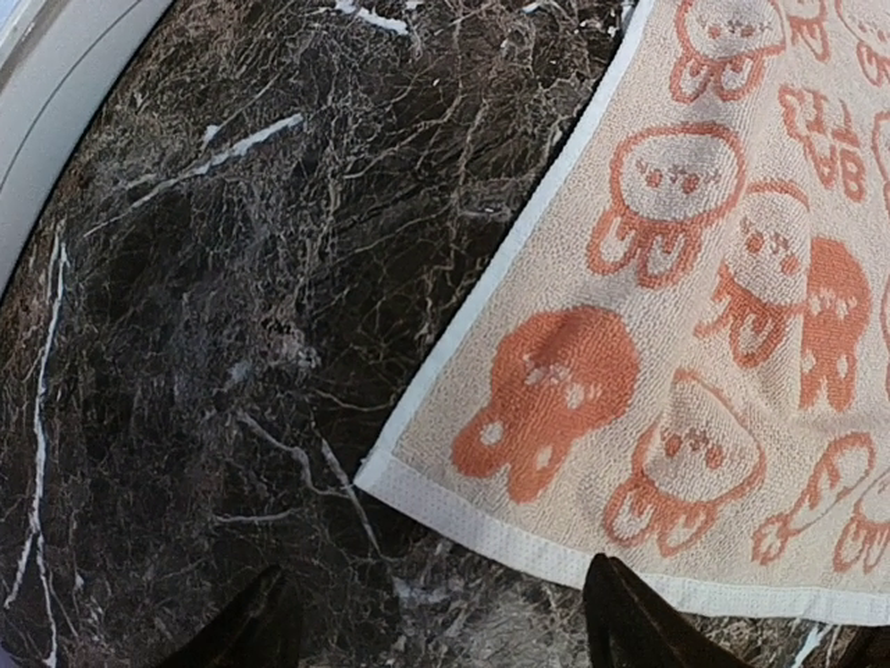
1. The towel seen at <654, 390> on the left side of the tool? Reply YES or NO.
NO
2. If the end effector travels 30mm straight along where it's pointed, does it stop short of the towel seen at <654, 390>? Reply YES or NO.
YES
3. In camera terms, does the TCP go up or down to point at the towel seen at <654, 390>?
up
